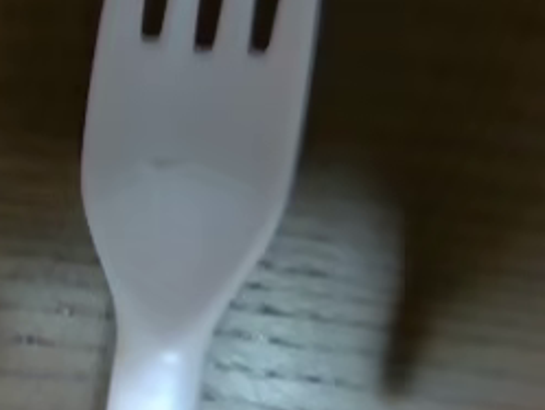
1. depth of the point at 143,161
85 millimeters.
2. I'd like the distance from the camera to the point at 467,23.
89 millimeters.
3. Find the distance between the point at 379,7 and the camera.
87 millimeters.
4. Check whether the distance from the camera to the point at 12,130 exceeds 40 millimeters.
Yes.
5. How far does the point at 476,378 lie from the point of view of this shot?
111 millimeters.
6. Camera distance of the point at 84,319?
100 millimeters.
